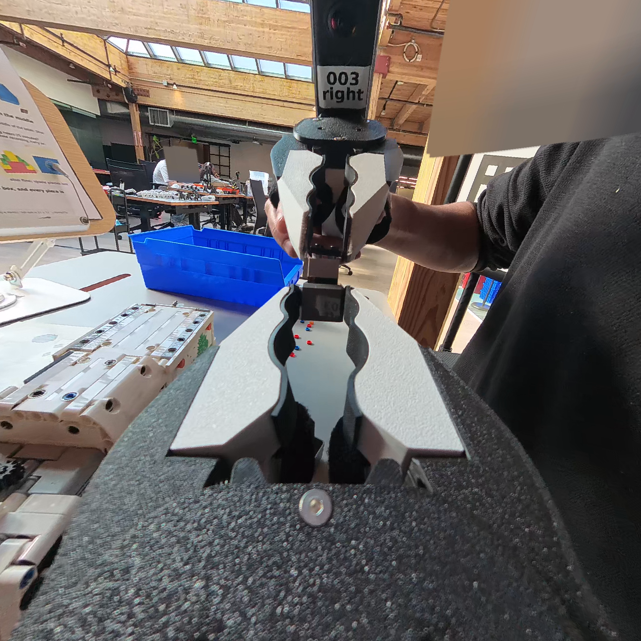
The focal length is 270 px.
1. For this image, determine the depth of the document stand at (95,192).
17.6 inches
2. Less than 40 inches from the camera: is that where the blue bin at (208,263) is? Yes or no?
Yes
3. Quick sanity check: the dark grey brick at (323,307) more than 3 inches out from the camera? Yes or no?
Yes
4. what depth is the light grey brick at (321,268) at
5.4 inches
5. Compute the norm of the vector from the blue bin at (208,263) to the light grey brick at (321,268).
16.4 inches
